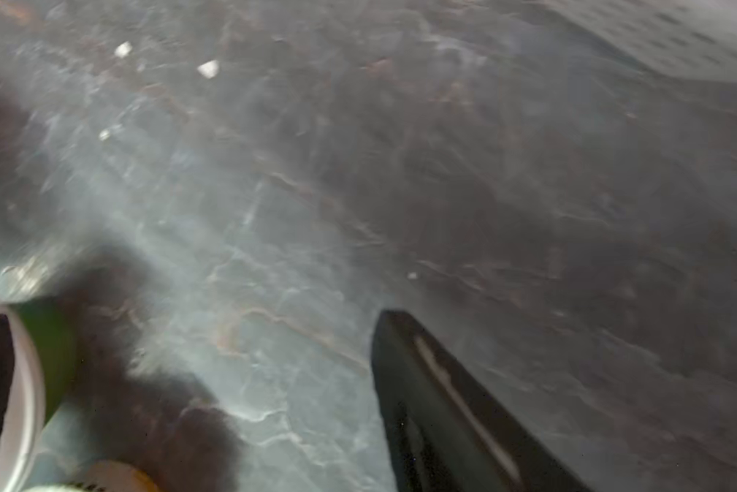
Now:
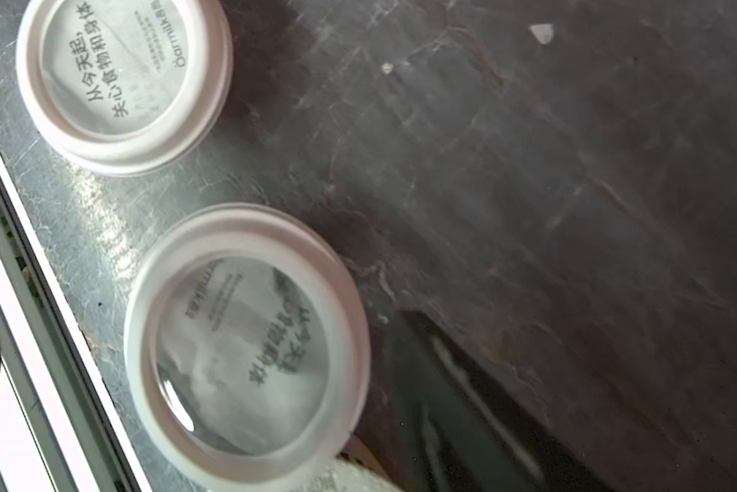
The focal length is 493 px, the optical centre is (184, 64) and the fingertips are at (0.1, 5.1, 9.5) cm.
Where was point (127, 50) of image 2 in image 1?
out of view
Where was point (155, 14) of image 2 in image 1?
out of view
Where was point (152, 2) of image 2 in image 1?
out of view
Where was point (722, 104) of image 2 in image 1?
[342, 82]
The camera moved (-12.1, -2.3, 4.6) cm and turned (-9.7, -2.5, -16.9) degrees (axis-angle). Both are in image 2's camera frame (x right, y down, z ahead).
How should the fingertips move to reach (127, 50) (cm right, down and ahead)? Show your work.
In image 1: out of view, so can't triangulate
Depth ≈ 16.9 cm
Right of the camera = (x − centre x) × depth / focal length = (127 − 184) × 16.9 / 493 = -2.0 cm
Down from the camera = (y − centre y) × depth / focal length = (50 − 64) × 16.9 / 493 = -0.5 cm
Offset = (right, down, depth) − fingertips = (-2.0, -0.5, 16.9) − (0.1, 5.1, 9.5) = (-2.1, -5.6, 7.4) cm
Would closing now pinch that exact spot? no
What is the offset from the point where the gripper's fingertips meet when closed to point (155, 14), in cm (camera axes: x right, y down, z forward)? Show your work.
In image 1: out of view, so can't triangulate
Depth ≈ 16.4 cm
Right of the camera = (x − centre x) × depth / focal length = (155 − 184) × 16.4 / 493 = -1.0 cm
Down from the camera = (y − centre y) × depth / focal length = (14 − 64) × 16.4 / 493 = -1.7 cm
Offset = (right, down, depth) − fingertips = (-1.0, -1.7, 16.4) − (0.1, 5.1, 9.5) = (-1.1, -6.8, 6.9) cm
Would closing now pinch that exact spot? no
